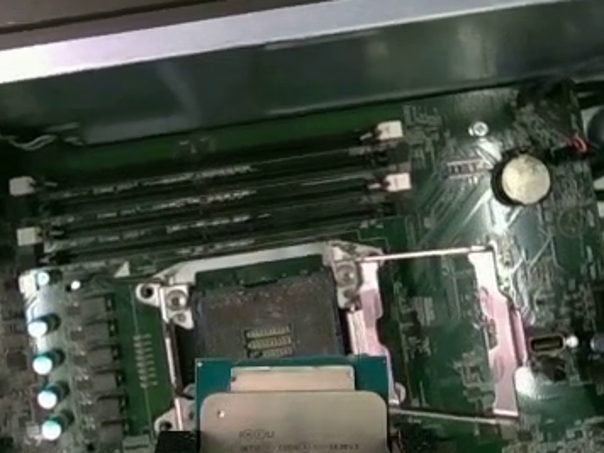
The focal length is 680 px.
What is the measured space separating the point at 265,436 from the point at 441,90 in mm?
178

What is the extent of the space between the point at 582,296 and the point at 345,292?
99 mm

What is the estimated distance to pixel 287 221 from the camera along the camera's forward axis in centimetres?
27.9

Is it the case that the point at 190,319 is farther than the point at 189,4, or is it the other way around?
the point at 190,319

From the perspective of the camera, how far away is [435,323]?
284 millimetres

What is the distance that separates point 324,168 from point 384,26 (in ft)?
0.47

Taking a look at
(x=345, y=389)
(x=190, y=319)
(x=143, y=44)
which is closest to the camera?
(x=143, y=44)

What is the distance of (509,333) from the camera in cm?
28.5

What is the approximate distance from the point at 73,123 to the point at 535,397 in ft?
0.70

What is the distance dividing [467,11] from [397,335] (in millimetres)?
173

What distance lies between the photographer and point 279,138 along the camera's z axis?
0.28 metres

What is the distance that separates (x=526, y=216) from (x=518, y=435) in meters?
0.09

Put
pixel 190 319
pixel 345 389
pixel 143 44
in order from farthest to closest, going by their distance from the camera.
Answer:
pixel 190 319
pixel 345 389
pixel 143 44

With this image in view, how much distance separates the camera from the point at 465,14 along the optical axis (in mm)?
133

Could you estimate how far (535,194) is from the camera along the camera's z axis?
0.919 ft

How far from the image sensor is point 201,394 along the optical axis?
155 mm

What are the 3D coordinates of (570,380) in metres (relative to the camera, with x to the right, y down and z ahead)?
(0.110, 0.063, 0.287)

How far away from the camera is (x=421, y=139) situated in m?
0.28

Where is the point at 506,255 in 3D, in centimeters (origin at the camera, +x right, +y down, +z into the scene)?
(8.4, 1.2, 28.6)

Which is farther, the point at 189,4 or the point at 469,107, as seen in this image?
the point at 469,107

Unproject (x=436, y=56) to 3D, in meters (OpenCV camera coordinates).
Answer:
(0.043, -0.055, 0.218)

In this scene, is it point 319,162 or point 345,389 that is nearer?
point 345,389

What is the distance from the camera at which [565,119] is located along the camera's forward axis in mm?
288
